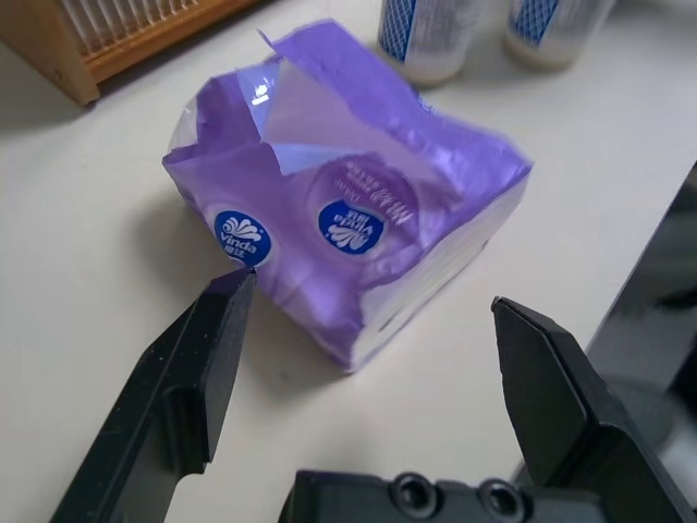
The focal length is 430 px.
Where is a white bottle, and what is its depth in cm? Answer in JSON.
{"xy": [425, 35], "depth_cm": 23.6}
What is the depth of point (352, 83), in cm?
15.7
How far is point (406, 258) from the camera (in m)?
0.140
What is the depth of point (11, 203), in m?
0.210
